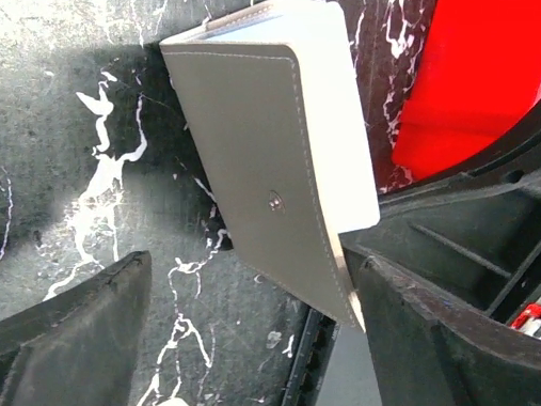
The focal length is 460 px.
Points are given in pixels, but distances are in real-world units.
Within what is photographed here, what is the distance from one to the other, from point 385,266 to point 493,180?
9.5 cm

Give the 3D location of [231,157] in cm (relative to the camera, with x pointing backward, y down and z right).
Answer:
(-17.5, -1.7, -1.5)

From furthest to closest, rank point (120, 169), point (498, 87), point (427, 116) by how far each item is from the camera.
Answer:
point (427, 116), point (498, 87), point (120, 169)

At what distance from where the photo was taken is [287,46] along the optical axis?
4.79 inches

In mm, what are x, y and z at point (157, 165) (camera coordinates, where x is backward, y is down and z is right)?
(-186, -15, -46)

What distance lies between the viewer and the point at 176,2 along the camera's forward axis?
17.4cm

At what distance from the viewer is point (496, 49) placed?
26.1cm

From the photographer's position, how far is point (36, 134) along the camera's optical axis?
0.494ft

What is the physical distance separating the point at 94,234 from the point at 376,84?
7.23 inches

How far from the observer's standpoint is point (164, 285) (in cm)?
20.4

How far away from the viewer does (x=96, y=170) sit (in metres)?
0.168

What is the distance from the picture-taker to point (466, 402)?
7.4 centimetres

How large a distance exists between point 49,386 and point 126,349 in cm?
4.6

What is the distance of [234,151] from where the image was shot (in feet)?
0.560

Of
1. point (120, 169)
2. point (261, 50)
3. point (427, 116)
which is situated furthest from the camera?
point (427, 116)

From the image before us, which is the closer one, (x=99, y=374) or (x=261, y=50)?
(x=99, y=374)

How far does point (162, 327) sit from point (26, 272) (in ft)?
0.229

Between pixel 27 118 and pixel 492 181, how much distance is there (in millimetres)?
180

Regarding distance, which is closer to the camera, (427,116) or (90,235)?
(90,235)

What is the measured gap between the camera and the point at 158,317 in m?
0.206

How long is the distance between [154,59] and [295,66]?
73 mm

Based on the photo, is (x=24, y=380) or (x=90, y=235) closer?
(x=24, y=380)

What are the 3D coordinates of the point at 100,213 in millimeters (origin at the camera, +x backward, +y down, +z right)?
(-173, 4, -65)
